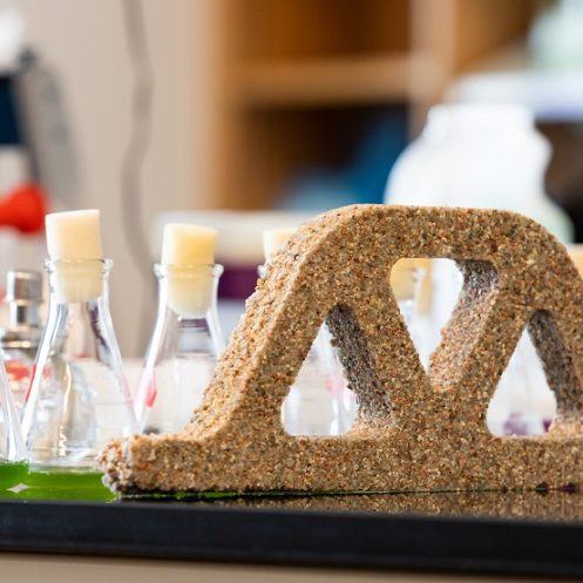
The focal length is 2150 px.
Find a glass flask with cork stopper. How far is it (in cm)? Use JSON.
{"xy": [75, 363], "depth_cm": 107.0}
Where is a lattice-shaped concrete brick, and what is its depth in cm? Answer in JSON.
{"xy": [397, 379], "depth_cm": 101.5}
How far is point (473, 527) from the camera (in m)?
0.86
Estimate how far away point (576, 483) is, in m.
1.05
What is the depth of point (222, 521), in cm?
88.2
